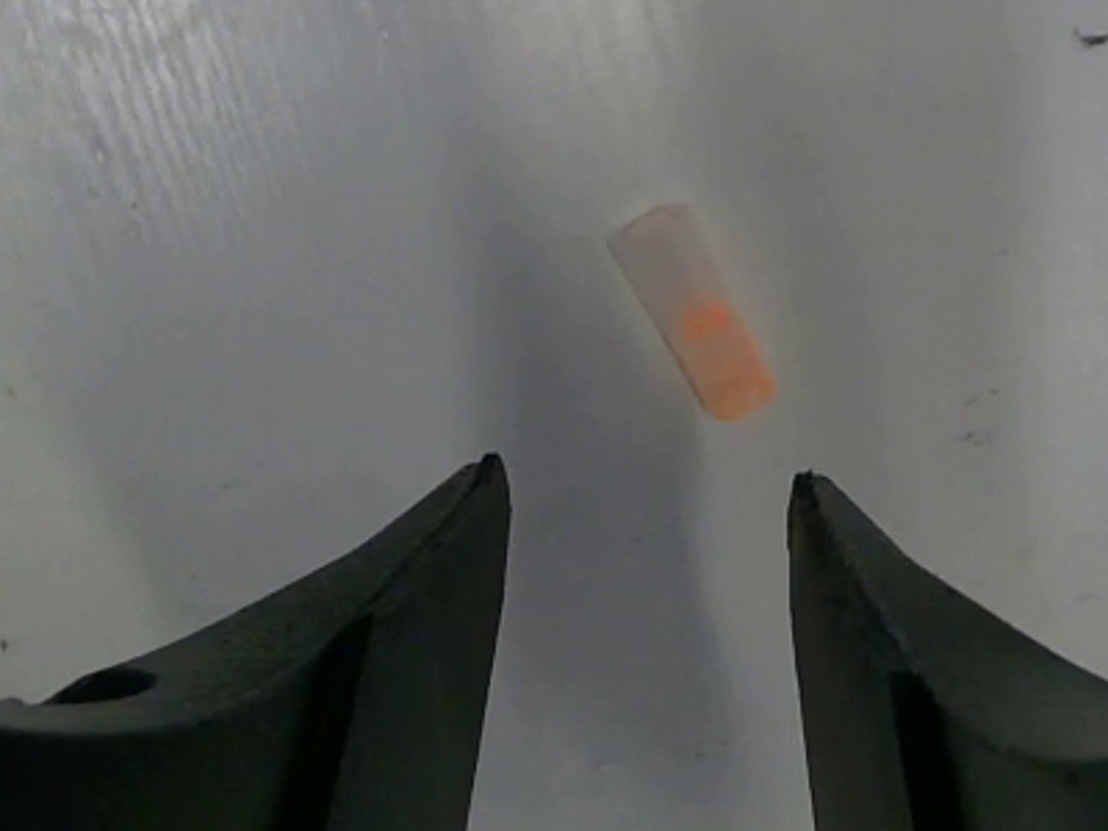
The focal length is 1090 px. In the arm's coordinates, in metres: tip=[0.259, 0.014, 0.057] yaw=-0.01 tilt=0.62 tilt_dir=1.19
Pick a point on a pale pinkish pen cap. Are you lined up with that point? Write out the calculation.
Pale pinkish pen cap: pixel (660, 253)
Going straight down, the gripper lands at: (592, 379)
Offset right in the picture: about 0.013 m
Offset up in the picture: about 0.023 m
Picture right, in the arm's axes = (cos(yaw), sin(yaw)) = (cos(-0.01), sin(-0.01)) = (1.000, -0.010)
Picture up, in the arm's axes = (-sin(yaw), cos(yaw)) = (0.010, 1.000)
Move = offset right * picture right + offset up * picture up = 0.013 * (1.000, -0.010) + 0.023 * (0.010, 1.000) = (0.013, 0.023) m
Target = tip + move = (0.259, 0.014) + (0.013, 0.023) = (0.272, 0.037) m
Distance to move = sqrt(0.013^2 + 0.023^2) = 0.026 m
Lined up (within 0.02 m)? 0.026 >= 0.02, so no
